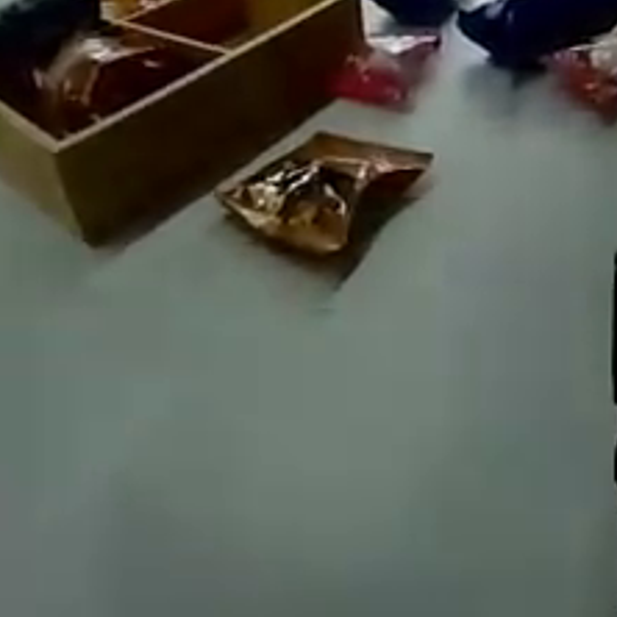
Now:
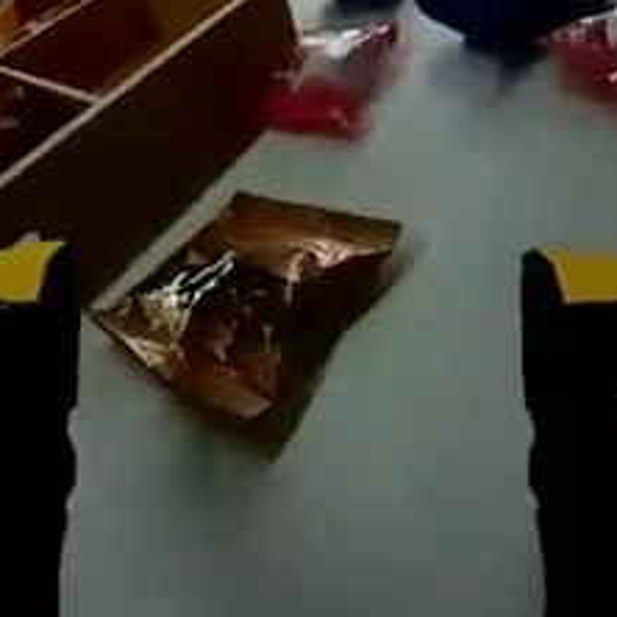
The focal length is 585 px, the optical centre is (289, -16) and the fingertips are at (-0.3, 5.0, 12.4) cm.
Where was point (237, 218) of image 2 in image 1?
[320, 145]
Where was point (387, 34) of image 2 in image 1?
[433, 43]
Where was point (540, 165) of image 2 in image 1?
[533, 141]
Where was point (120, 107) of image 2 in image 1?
[243, 60]
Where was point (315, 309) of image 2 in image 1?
[374, 199]
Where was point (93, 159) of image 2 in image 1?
[212, 98]
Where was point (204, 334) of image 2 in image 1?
[295, 209]
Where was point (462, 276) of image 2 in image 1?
[472, 195]
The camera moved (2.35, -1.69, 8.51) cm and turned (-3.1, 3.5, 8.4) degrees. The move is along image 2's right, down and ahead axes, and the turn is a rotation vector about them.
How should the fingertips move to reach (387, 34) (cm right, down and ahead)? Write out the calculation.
In image 1: (433, 43)
Lens distortion: small
Without the rotation = (433, 43) rotated by (3.1, -3.5, -8.4) degrees = (400, -8)
Shift in y = -8 - 34 = -42 px
Pixels from centre = -8 - (-16) = 8 px
Depth = (focal length * move down - pixels from centre * move ahead) / shift = (585 * (-1.69) - 8 * 8.51) / (-42) = (-988.65 - 68.08) / (-42) = -1056.73 / (-42) = 25.2 cm
Right of the camera = (x - centre x) * depth / focal length = (387 - 289) * 25.2 / 585 = 4.2 cm
Down from the camera = (y - centre y) * depth / focal length = (34 - (-16)) * 25.2 / 585 = 2.2 cm
Offset = (right, down, depth) - fingertips = (4.2, 2.2, 25.2) - (-0.3, 5.0, 12.4) = (4.5, -2.8, 12.8) cm
Between the fingers? no
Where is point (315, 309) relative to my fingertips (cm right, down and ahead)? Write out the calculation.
In image 1: (374, 199)
Lens distortion: too large to triangulate
Depth by eye ≈ 13.3 cm
Right of the camera ≈ 0.7 cm
Down from the camera ≈ 8.3 cm
Offset = (right, down, depth) - fingertips = (0.7, 8.3, 13.3) - (-0.3, 5.0, 12.4) = (1.0, 3.3, 0.9) cm
Between the fingers? no
